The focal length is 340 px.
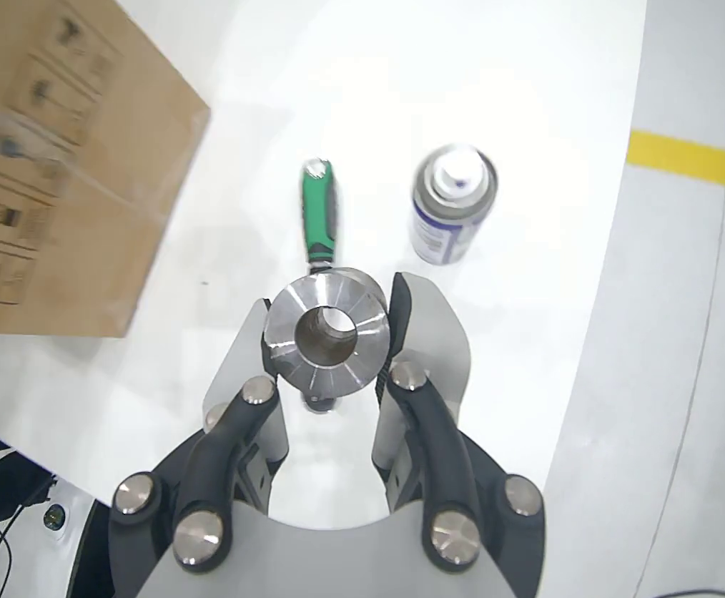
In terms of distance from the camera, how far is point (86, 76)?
20.2 cm

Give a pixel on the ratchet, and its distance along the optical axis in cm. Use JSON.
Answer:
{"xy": [318, 210], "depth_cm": 26.7}

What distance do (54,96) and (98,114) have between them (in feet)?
0.100

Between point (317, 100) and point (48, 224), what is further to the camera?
point (317, 100)

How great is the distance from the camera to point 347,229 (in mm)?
287

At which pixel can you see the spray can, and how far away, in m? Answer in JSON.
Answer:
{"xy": [450, 210], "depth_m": 0.179}

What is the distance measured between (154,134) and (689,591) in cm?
120.8

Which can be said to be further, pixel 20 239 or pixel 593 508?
pixel 593 508

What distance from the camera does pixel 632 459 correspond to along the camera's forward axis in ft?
2.424

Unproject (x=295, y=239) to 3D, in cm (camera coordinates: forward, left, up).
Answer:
(29.5, 5.9, 4.8)

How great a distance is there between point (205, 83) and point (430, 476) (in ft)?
1.278

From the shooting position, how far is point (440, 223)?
184 millimetres

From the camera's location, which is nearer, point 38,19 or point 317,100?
point 38,19

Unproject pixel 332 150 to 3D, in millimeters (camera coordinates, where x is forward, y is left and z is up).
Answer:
(294, 27, 127)

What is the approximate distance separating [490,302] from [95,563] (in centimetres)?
86.0

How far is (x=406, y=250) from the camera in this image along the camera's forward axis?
0.278 m

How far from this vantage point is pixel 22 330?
22.2 centimetres

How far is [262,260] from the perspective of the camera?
298mm

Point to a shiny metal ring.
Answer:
(327, 338)

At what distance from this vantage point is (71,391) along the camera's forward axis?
1.032ft
